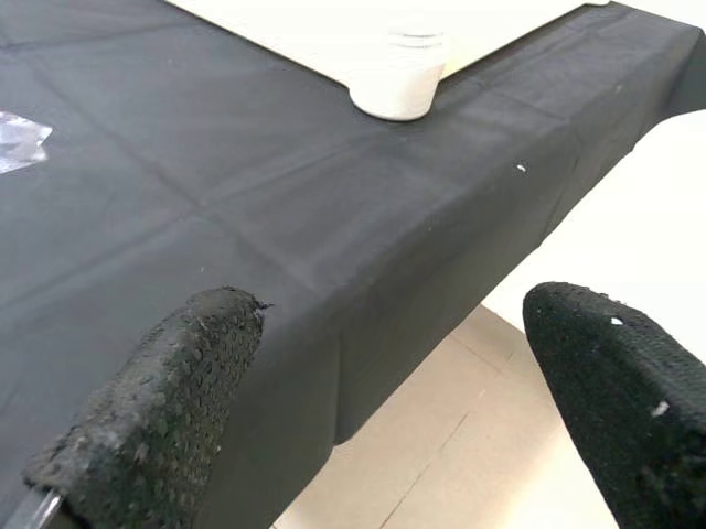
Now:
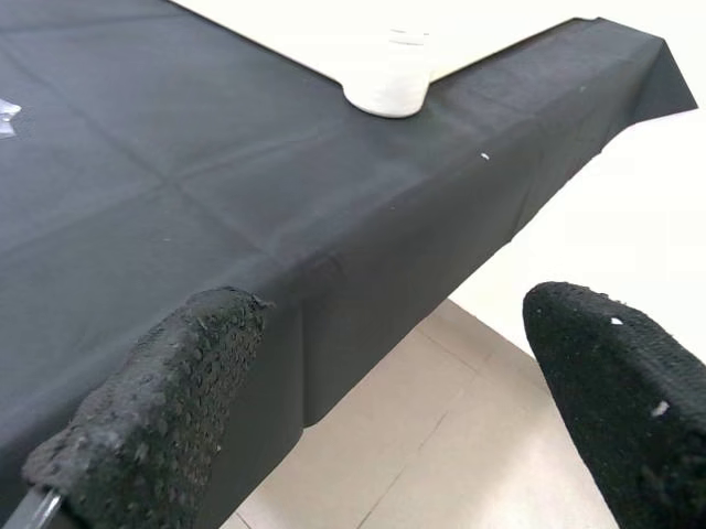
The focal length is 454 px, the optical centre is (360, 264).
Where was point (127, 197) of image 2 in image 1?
[156, 219]
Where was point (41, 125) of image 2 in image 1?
[72, 147]
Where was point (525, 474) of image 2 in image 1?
[549, 474]
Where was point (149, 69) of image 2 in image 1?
[173, 86]
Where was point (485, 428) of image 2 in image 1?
[508, 427]
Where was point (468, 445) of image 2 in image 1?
[490, 445]
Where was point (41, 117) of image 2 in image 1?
[72, 139]
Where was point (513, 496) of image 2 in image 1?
[537, 497]
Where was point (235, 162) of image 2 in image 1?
[260, 179]
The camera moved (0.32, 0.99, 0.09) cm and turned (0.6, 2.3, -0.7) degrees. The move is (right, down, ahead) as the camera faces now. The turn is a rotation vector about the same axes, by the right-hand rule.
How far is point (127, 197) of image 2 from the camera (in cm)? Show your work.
Match in image 1: (156, 219)
Lens distortion: small
Corrected for the turn = (156, 219) rotated by (-0.6, -2.3, 0.7) degrees = (134, 220)
Shift in y = 220 - 197 = 23 px
Pixels from centre = 220 - 264 = -44 px
Depth = (focal length * move down - pixels from centre * move ahead) / shift = (454 * 0.99 - (-44) * 0.09) / 23 = (449.46 - (-3.96)) / 23 = 453.42 / 23 = 19.7 cm
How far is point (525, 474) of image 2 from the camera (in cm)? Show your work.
Match in image 1: (549, 474)
Lens distortion: small
Corrected for the turn = (549, 474) rotated by (-0.6, -2.3, 0.7) degrees = (526, 479)
Shift in y = 479 - 474 = 5 px, too small to triangulate
Estimated depth ≈ 84.8 cm
